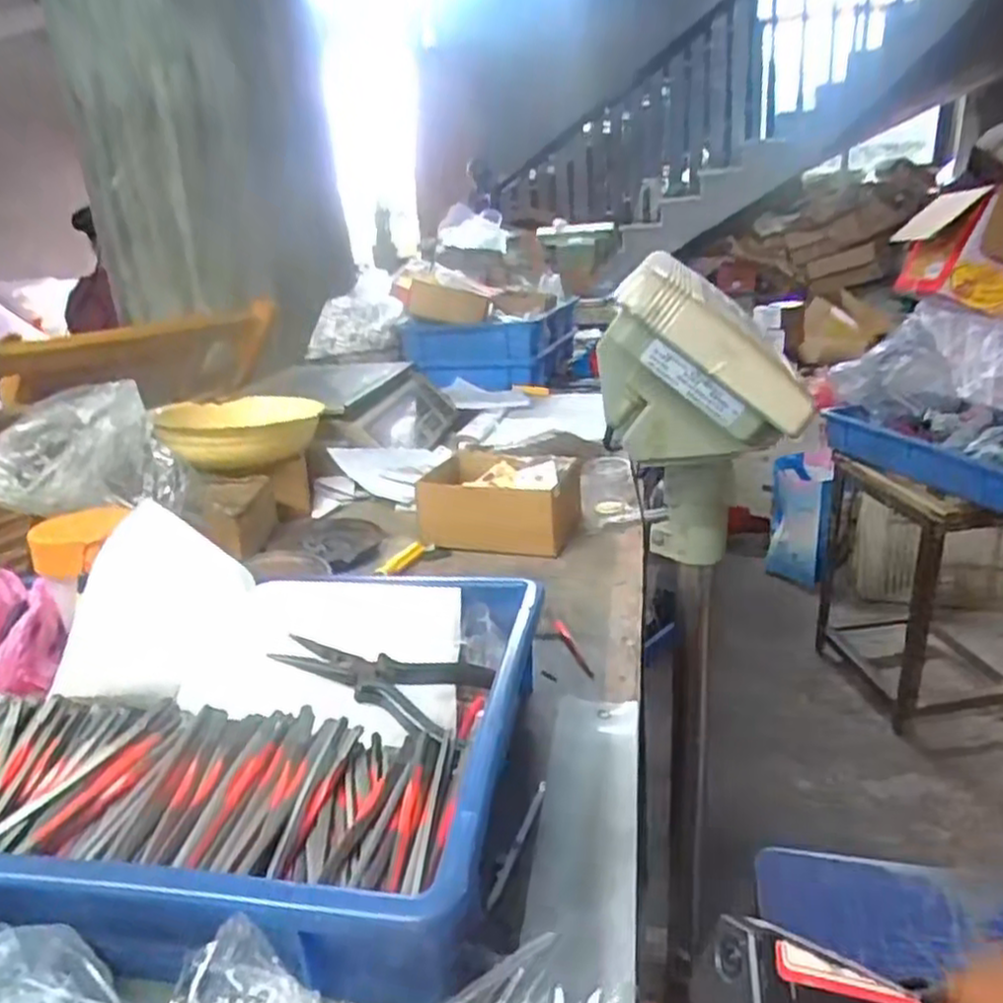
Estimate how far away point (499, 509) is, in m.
0.727
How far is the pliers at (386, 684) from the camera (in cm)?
48.5
